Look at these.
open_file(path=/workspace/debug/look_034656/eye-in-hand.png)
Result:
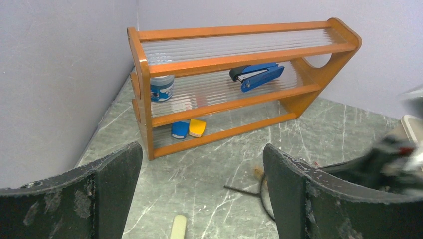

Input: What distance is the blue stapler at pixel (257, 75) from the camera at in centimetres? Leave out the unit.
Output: 53.2
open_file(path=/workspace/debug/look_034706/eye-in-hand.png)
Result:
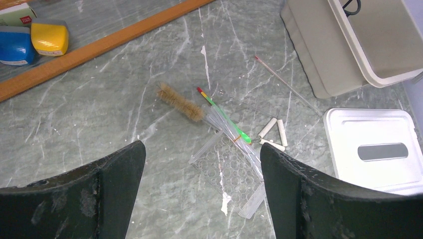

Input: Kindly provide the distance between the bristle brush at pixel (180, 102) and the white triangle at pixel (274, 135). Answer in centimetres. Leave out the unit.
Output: 19.9
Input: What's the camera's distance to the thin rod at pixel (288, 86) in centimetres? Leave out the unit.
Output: 48.3
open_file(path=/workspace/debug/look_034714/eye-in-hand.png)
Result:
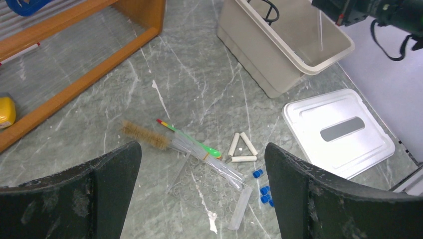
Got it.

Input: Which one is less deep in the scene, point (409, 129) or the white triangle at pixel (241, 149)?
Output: white triangle at pixel (241, 149)
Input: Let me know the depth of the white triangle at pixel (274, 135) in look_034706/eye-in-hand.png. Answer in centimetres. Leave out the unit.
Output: 43.7
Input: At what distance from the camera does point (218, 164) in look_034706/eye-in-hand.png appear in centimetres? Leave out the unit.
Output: 38.5
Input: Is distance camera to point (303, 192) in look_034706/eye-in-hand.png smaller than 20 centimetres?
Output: Yes.
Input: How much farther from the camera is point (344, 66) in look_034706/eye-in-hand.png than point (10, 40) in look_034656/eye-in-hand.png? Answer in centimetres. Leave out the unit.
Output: 11.0
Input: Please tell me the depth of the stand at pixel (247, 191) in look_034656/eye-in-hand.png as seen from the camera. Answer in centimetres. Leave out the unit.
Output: 54.4
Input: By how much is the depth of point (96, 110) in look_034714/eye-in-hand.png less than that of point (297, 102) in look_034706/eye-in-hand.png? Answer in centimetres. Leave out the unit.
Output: 7.8
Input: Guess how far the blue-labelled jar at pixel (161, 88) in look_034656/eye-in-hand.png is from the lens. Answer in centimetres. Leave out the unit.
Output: 43.2
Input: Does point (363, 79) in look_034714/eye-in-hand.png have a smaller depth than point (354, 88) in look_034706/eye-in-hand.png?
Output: No.
